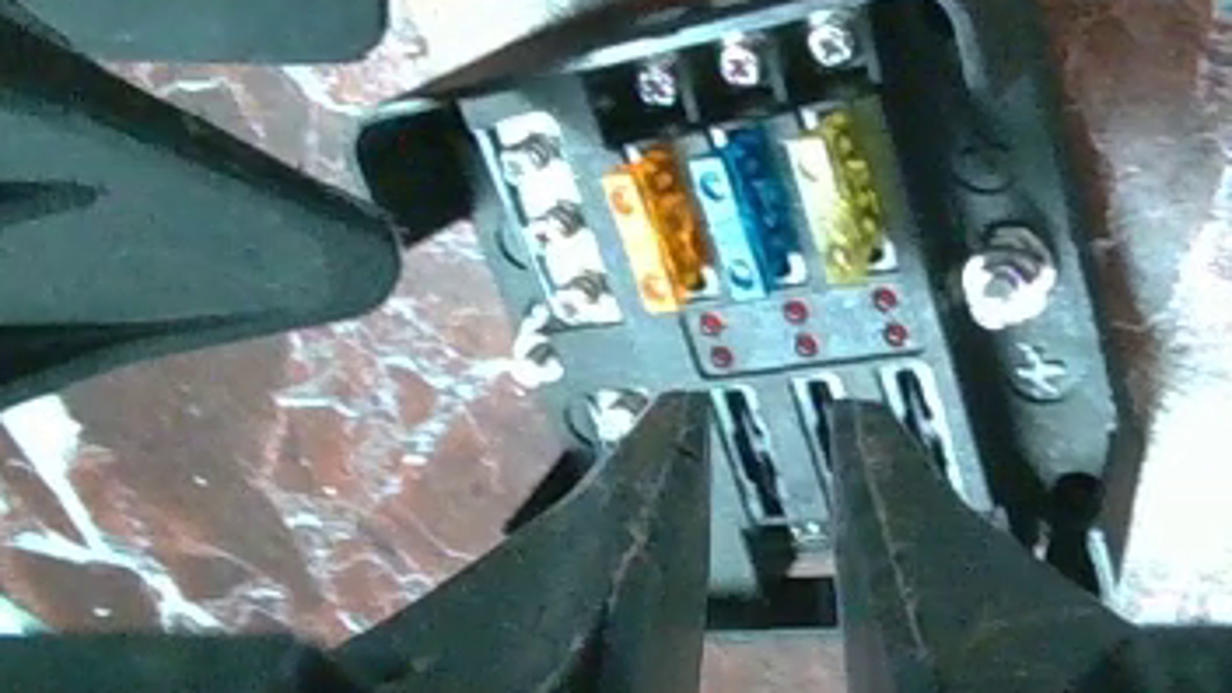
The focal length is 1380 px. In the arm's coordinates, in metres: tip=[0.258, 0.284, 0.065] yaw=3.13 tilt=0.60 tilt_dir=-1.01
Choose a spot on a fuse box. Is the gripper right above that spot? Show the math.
Fuse box: at (771, 246)
Spot straight below the gripper: (814, 314)
Gap right in the picture ~ -0.005 m
Gap up in the picture ~ 0.010 m
Picture right, in the arm's axes = (cos(yaw), sin(yaw)) = (cos(3.13), sin(3.13)) = (-1.000, 0.012)
Picture up, in the arm's axes = (-sin(yaw), cos(yaw)) = (-0.012, -1.000)
Move = gap right * picture right + gap up * picture up = -0.005 * (-1.000, 0.012) + 0.010 * (-0.012, -1.000) = (0.005, -0.010) m
Goal = tip + move = (0.258, 0.284) + (0.005, -0.010) = (0.263, 0.274) m
Length of the move = sqrt(0.005**2 + (-0.010)**2) = 0.011 m
Lined up (within 0.02 m)? 0.011 < 0.02, so yes
